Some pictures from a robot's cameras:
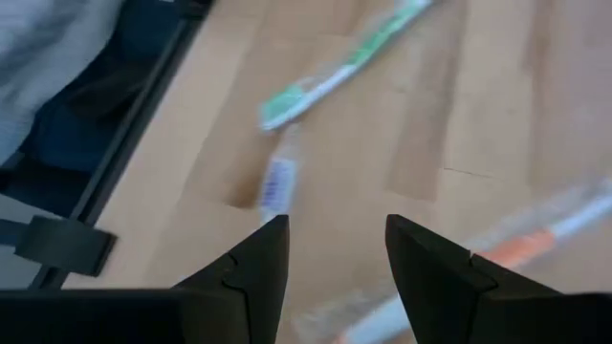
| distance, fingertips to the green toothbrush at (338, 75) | 11.9 cm. |
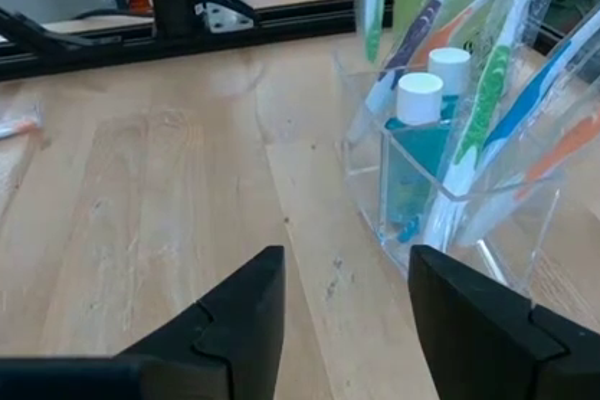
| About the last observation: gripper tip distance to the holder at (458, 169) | 14.6 cm. |
